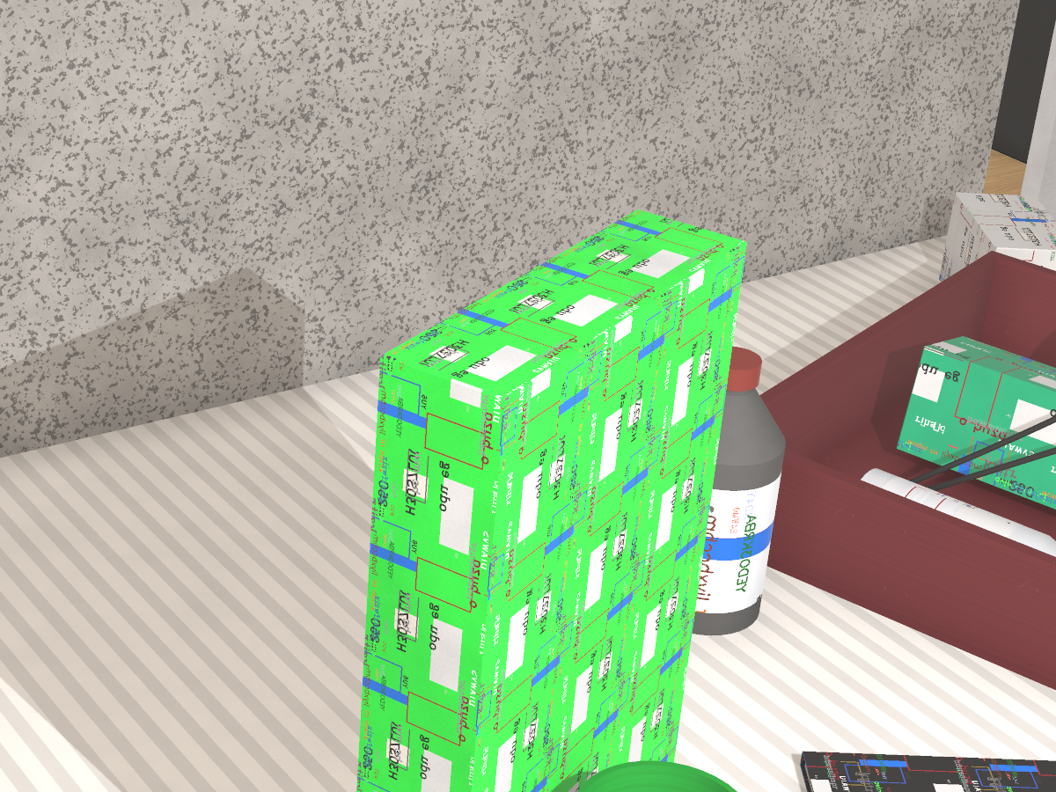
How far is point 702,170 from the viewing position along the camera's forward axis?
1.55 m

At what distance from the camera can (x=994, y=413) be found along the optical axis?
4.328 ft

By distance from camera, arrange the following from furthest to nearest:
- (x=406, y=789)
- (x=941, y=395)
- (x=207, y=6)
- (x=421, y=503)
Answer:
(x=941, y=395) > (x=207, y=6) > (x=406, y=789) > (x=421, y=503)

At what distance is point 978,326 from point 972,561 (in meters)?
0.42

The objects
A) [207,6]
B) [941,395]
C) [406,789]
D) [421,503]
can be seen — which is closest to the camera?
[421,503]

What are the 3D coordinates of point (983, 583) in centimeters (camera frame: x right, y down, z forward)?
(25.6, 10.6, 115.6)

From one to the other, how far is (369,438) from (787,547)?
0.29 m

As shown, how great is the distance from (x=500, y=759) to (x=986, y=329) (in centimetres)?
83.5

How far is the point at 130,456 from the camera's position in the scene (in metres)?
1.30

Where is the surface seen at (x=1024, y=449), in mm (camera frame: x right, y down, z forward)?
(317, 34, 1311)

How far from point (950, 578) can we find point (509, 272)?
44.3 centimetres

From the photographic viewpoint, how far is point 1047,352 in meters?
1.52

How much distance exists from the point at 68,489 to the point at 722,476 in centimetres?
41.0

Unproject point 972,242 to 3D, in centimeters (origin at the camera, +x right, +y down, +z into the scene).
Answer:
(34.4, -11.9, 158.8)

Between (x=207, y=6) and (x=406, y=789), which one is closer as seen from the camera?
(x=406, y=789)

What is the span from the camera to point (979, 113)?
171.8 cm

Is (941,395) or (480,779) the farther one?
(941,395)

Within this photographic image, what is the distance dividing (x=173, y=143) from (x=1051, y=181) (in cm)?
229.1

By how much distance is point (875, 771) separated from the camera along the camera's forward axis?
105.3cm

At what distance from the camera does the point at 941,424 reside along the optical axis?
4.400 ft

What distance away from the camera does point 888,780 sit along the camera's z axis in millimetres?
1047

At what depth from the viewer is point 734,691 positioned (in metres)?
1.12
